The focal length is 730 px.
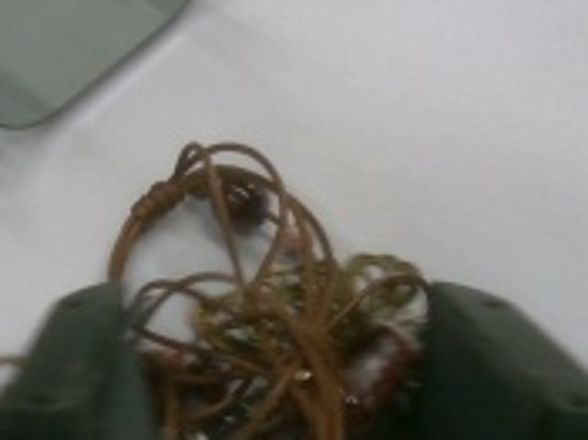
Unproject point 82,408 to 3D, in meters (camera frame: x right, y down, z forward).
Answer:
(-0.020, 0.017, 0.065)

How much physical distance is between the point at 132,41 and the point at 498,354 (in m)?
0.097

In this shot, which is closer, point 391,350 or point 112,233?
point 391,350

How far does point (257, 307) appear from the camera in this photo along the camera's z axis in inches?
4.01

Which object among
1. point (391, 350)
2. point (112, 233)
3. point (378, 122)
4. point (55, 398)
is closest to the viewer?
point (55, 398)

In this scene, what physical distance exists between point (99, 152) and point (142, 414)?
0.061 meters

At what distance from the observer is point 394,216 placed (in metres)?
0.133

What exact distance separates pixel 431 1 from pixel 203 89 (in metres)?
0.054

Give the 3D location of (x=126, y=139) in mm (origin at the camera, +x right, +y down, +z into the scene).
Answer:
(-31, -15, 134)

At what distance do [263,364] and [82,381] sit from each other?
3.3 centimetres

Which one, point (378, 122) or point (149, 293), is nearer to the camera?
point (149, 293)

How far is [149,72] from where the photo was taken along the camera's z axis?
0.468 feet

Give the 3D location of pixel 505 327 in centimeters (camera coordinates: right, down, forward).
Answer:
(2.2, 1.2, 8.0)

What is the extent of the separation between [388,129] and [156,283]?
55 millimetres

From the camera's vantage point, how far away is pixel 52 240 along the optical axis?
12.1 centimetres

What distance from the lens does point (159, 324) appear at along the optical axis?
116 millimetres

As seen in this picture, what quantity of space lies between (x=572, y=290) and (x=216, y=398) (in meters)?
0.067

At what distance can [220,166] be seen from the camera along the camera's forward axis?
0.120 meters

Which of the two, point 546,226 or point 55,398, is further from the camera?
point 546,226

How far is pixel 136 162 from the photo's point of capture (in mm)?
132

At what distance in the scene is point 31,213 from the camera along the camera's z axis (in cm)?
12.4

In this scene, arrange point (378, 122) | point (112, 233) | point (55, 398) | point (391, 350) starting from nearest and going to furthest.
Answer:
point (55, 398) < point (391, 350) < point (112, 233) < point (378, 122)

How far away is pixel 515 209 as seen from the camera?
0.137m
